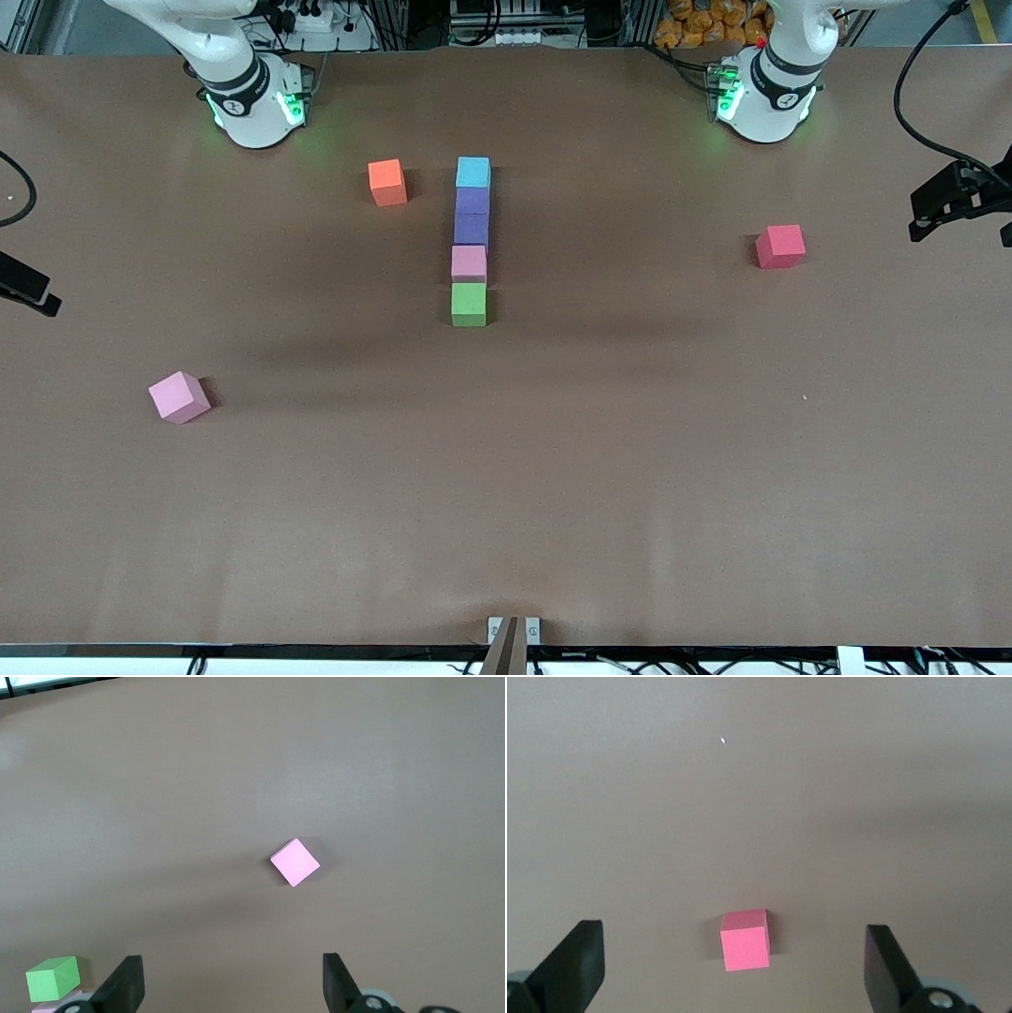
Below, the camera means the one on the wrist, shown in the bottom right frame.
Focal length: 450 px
What's the camera's distance to the red block at [746, 942]? Answer: It's 61.1 centimeters away.
Is the width of the red block at [746, 942] above 3 centimeters? True or false? Answer: True.
